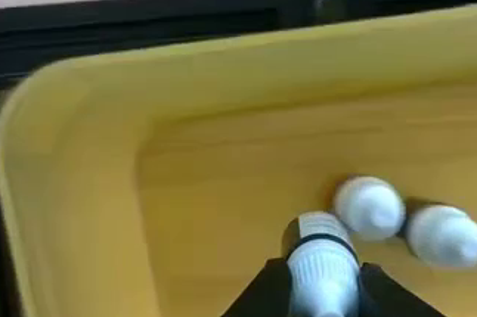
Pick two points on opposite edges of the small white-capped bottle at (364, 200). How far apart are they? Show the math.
Actual span ~ 2.3 cm
Endpoints: (345, 181), (396, 232)
Span in pixels = sqrt((396 - 345)**2 + (232 - 181)**2) = 72 px
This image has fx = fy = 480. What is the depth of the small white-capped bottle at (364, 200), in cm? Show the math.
Depth = focal length * actual span / span in pixels = 480 * 2.3 / 72 = 15.3 cm
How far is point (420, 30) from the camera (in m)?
0.100
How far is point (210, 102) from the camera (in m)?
0.150
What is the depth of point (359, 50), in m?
0.112
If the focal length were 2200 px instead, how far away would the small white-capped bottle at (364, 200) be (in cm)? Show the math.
Depth = focal length * actual span / span in pixels = 2200 * 2.3 / 72 = 70.3 cm
